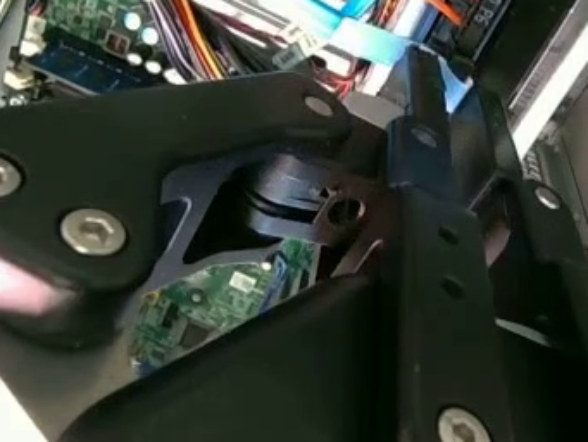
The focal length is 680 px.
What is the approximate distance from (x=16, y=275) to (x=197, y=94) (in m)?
0.040

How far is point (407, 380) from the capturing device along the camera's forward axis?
68 mm

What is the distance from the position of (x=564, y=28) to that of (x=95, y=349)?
0.124 meters

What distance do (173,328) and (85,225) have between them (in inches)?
14.12

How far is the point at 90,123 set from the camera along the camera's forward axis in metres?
0.088

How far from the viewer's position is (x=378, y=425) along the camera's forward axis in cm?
7.0

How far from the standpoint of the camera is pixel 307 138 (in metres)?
0.103

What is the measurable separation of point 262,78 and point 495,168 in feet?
0.148

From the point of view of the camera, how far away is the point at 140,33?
31.6 cm

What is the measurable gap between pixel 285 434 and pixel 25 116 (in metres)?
0.048

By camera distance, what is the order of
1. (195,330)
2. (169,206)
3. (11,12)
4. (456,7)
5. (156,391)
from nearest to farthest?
(156,391) → (169,206) → (456,7) → (11,12) → (195,330)

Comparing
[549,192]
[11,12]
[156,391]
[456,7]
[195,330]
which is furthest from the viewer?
[195,330]

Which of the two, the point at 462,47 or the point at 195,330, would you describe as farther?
the point at 195,330

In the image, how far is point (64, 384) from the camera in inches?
2.82

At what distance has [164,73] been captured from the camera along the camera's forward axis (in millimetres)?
320

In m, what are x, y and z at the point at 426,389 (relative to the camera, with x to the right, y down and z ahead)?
(0.013, 0.016, 0.067)

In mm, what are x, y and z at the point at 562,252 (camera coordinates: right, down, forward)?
(42, 5, 104)

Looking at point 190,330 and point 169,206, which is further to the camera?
point 190,330

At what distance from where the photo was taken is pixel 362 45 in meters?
0.169

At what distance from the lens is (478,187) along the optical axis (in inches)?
4.84

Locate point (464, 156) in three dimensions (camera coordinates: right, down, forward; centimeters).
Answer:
(3.4, -1.3, 13.3)

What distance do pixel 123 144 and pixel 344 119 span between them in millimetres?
38

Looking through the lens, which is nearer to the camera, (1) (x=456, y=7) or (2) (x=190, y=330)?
(1) (x=456, y=7)
